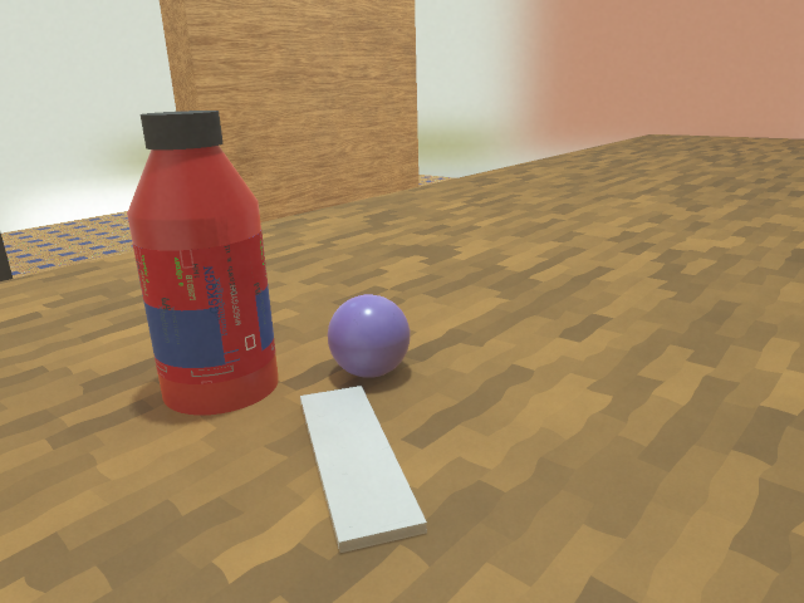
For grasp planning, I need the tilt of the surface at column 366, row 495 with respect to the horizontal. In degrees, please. 0
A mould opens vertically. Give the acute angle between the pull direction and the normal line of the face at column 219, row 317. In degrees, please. 90
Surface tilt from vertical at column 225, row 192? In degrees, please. 29
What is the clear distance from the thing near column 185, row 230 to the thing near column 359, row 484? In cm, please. 2
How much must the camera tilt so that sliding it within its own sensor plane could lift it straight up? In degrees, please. 20
